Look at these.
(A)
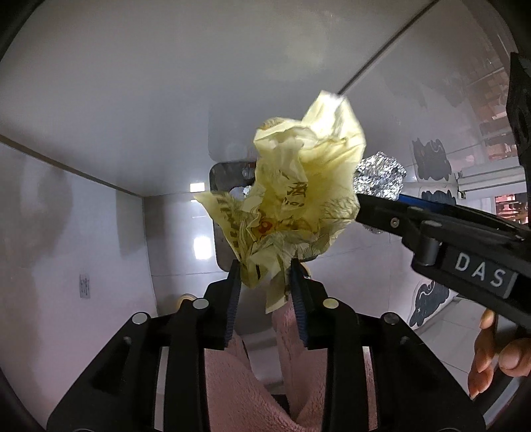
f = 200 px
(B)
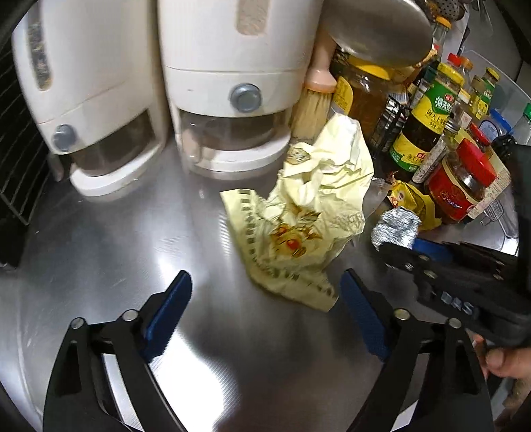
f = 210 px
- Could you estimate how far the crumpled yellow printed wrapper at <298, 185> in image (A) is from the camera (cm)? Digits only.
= 11.0
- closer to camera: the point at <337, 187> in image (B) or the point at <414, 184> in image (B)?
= point at <337, 187> in image (B)
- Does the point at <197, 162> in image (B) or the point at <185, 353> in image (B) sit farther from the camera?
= point at <197, 162> in image (B)
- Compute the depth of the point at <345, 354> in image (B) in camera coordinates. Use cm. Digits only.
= 13.2
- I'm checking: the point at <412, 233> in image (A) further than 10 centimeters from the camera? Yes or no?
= no
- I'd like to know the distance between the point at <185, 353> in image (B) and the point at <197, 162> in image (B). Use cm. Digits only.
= 19.3
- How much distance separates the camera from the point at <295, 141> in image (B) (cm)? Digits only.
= 27.1
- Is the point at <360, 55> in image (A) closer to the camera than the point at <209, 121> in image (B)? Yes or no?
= yes
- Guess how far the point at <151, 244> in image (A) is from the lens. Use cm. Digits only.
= 61.5
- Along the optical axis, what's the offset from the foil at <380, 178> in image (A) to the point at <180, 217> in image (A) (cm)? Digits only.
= 51.7
